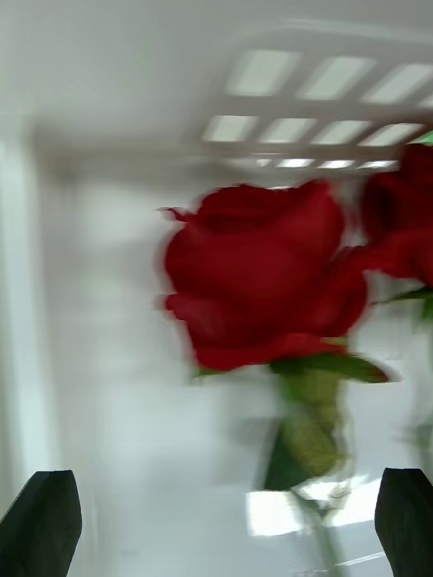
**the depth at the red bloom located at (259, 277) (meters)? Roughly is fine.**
0.12 m or so.

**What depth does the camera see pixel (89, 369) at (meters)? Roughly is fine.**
0.17 m, roughly.

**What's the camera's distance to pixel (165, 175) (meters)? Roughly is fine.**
That's 0.17 m.

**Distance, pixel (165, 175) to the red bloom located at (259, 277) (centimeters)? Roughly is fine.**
The distance is about 8 cm.

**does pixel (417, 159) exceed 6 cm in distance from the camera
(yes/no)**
Yes.

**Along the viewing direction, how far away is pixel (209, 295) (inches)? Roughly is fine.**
The depth is 5 in.

